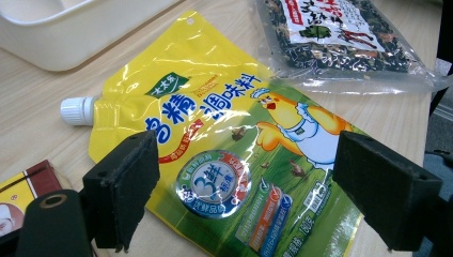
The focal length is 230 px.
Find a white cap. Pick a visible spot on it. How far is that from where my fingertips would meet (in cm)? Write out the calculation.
Where the fingertips would meet: pixel (246, 144), depth: about 11.4 cm
White cap: pixel (76, 107), depth: about 15.9 cm
Ahead = object depth - fingertip depth = 15.9 - 11.4 = 4.5 cm
Right of the fingertips: about -11.3 cm
Down from the fingertips: about -2.2 cm
Straight-line distance = sqrt(ahead^2 + right^2 + down^2) = sqrt(4.5^2 + (-11.3)^2 + (-2.2)^2) = 12.4 cm
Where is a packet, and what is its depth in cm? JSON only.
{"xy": [247, 196], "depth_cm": 12.9}
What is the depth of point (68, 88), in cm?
19.5
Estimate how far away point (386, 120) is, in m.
0.200
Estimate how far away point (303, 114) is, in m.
0.167
